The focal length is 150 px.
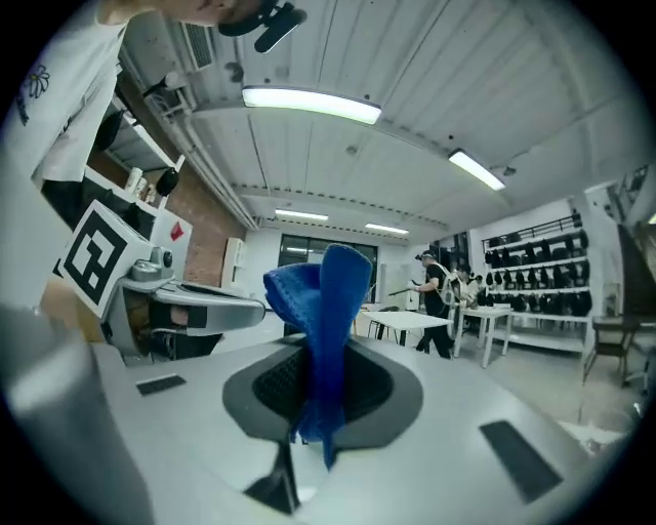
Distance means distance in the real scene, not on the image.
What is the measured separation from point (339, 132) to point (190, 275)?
3091mm

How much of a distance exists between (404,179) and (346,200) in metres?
1.287

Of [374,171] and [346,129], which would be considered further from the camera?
[374,171]

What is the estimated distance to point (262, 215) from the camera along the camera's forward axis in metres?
4.279

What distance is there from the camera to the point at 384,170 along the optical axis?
2207mm

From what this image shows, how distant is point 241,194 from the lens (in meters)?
2.856

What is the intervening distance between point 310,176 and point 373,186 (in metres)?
1.174

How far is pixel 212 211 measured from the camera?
8.424 feet

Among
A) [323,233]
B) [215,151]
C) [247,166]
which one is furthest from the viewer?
[323,233]

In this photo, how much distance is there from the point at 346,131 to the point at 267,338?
10.799ft

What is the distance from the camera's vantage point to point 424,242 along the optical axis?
4.749m

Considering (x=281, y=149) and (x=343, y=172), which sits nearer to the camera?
(x=281, y=149)

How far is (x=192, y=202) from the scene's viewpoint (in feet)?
6.270

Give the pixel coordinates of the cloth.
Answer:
[328,297]

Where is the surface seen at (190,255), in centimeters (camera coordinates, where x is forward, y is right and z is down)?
(203.4, -227.0, -4.3)

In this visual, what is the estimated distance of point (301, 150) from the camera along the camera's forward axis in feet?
6.339

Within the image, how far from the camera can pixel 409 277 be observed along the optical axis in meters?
4.704

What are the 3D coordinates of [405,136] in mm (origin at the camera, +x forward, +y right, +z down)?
(1374, 866, -1376)
